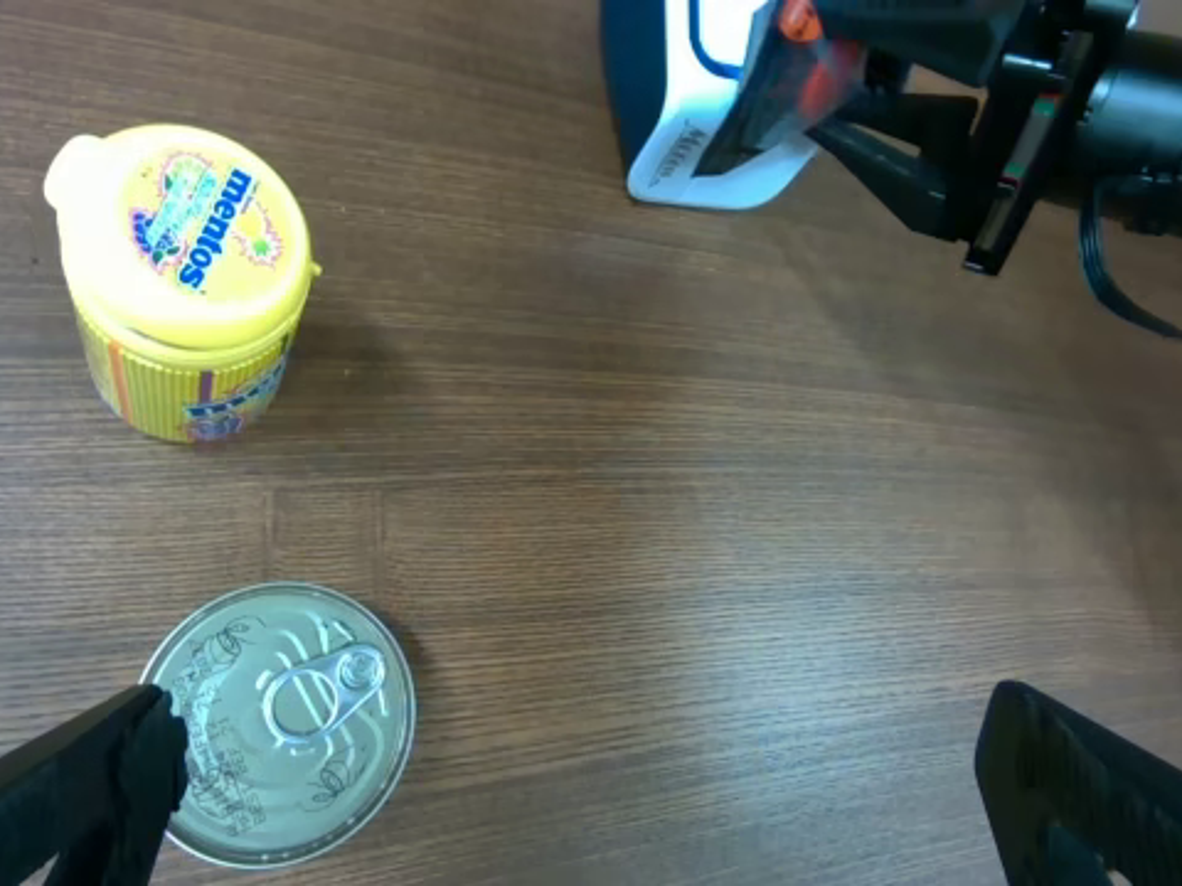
(1) For this image, determine the depth of the yellow can. Report lengths in millimetres. Roughly is fine.
Solution: 177
(2) Check whether the width of the yellow can is under 30 mm. (Y/N)
Solution: N.
